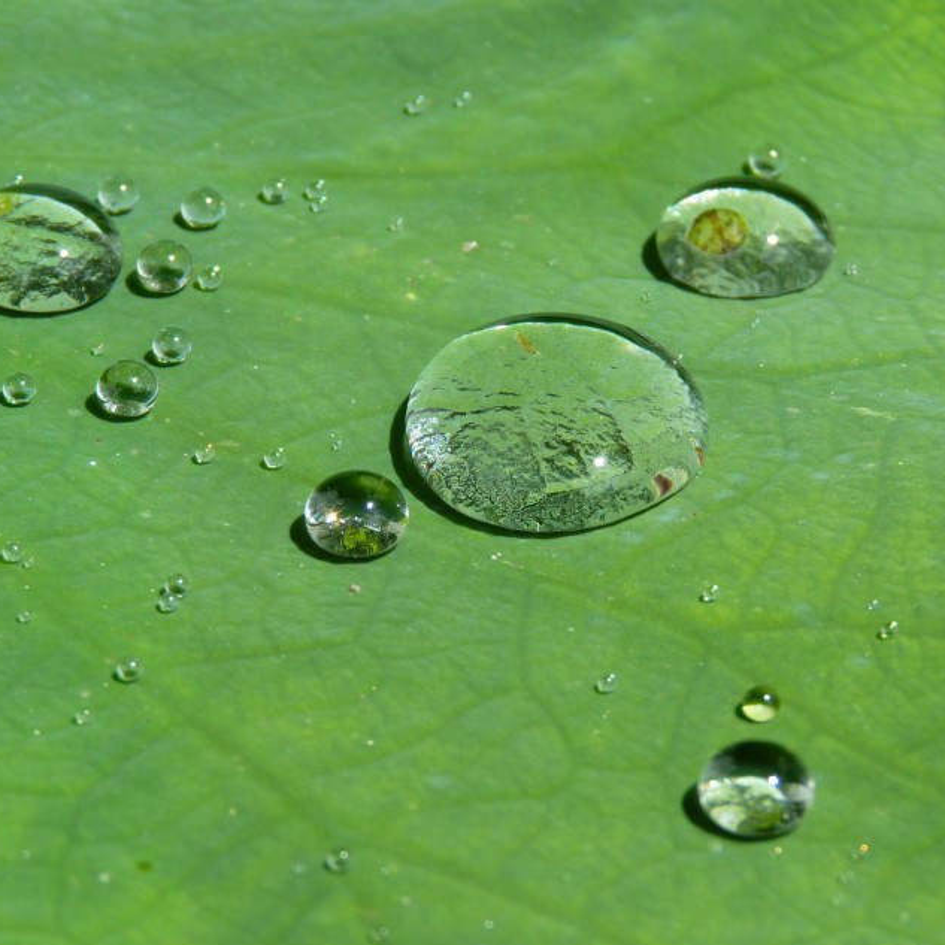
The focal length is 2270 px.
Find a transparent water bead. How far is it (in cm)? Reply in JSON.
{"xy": [556, 424], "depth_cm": 8.5}
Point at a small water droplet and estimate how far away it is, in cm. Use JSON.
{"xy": [744, 239], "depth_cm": 9.3}
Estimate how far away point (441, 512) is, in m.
0.084
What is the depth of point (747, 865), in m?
0.076
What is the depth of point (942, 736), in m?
0.078
